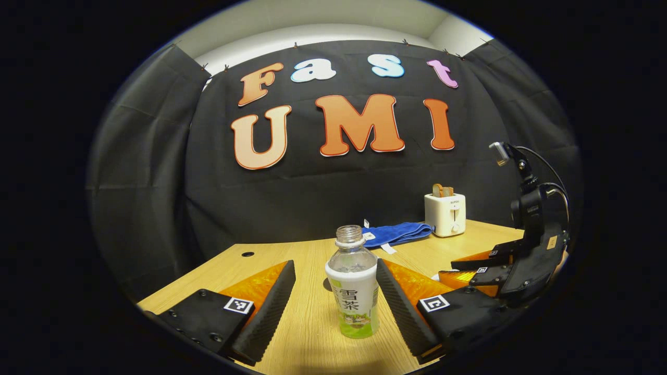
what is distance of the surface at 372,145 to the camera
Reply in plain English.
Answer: The camera sees the surface at 372,145 at a depth of 600 millimetres.
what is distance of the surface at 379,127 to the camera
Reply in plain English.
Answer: The camera sees the surface at 379,127 at a depth of 592 millimetres.
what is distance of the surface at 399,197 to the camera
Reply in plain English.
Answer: The camera sees the surface at 399,197 at a depth of 643 millimetres.
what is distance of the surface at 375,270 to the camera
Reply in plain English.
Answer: The camera sees the surface at 375,270 at a depth of 126 millimetres.
